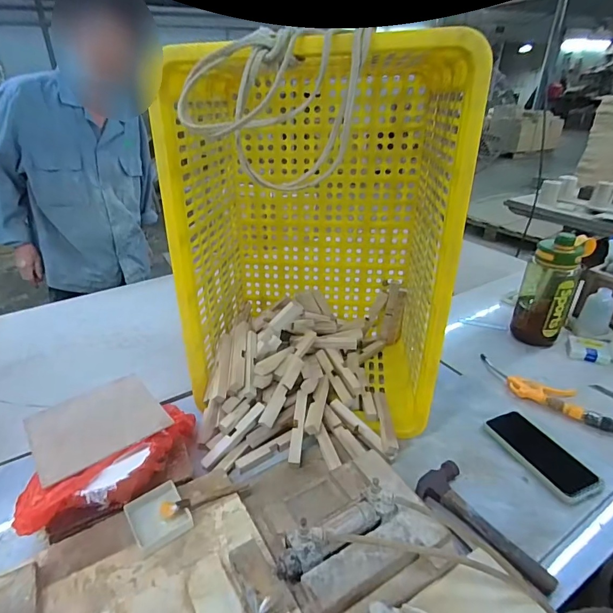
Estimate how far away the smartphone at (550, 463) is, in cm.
66.3
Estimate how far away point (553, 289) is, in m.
0.872
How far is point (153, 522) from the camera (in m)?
0.542
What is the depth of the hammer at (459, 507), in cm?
56.2
